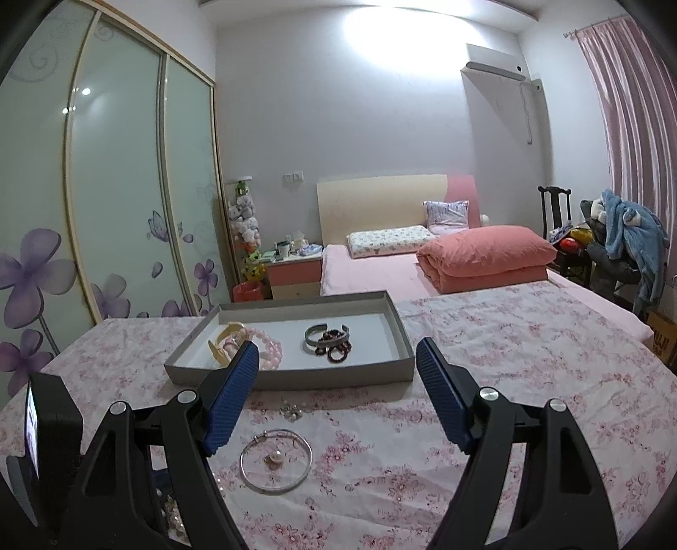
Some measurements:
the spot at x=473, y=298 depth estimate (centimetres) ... 45
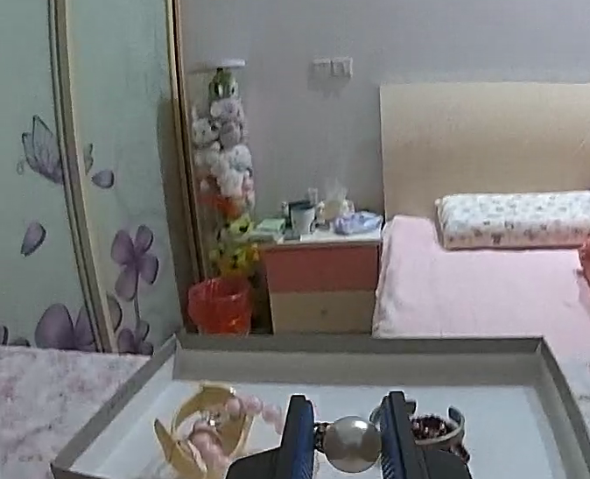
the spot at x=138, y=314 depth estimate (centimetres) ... 194
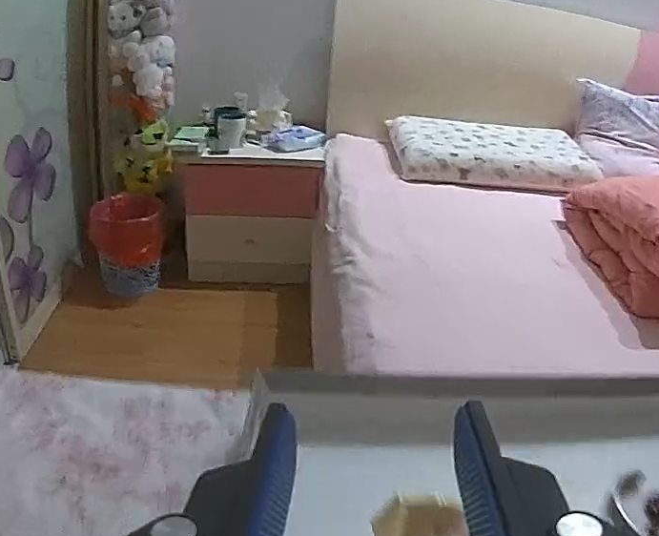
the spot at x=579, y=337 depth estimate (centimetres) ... 101
